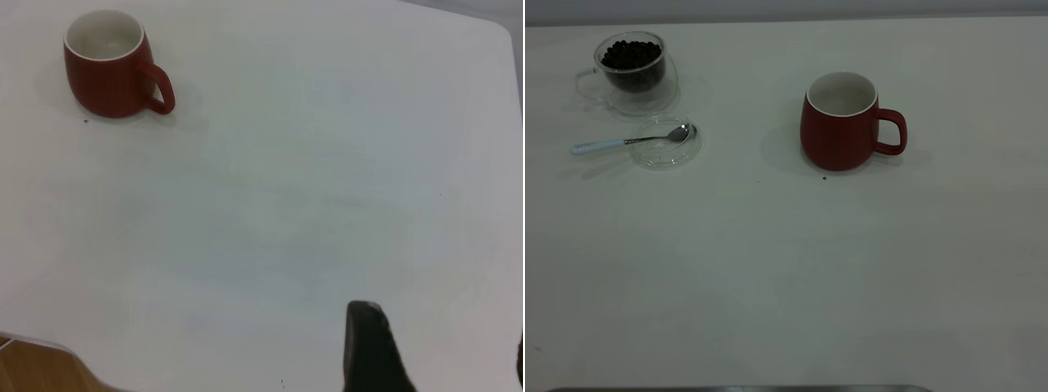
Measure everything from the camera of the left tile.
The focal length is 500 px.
### Can you see whether the red cup at (107, 68) or pixel (428, 15) is farther from the camera? Tell me briefly.
The farther one is pixel (428, 15).

### Would you say pixel (47, 301) or pixel (286, 175) is farther from the camera? Tell me briefly.
Probably pixel (286, 175).

### Looking at this photo, what's the depth of pixel (477, 195)? Tell me briefly.
Around 22.6 inches.

